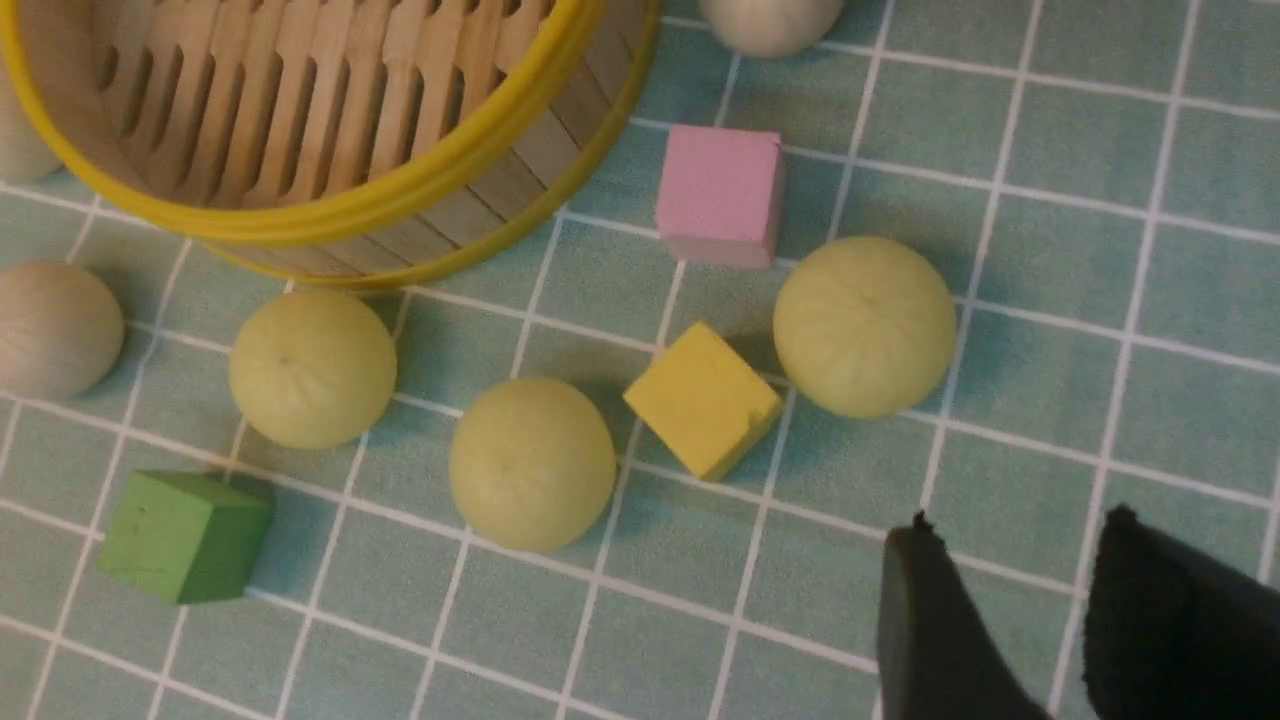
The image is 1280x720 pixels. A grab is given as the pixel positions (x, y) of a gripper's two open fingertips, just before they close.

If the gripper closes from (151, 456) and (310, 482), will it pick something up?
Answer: No

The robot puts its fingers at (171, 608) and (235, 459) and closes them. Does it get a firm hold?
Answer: Yes

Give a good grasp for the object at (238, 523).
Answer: [[172, 645], [245, 428]]

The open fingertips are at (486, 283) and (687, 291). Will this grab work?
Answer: No

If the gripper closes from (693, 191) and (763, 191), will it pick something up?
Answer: No

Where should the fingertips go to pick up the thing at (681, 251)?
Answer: [[644, 205], [813, 220]]

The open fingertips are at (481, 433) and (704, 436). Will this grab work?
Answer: No

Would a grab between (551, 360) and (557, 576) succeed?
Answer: Yes

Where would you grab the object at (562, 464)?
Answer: [[514, 582], [576, 354]]

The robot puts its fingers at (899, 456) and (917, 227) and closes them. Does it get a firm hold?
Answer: Yes

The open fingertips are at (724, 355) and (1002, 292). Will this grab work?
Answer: No

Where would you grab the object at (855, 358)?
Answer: [[752, 300], [981, 369]]

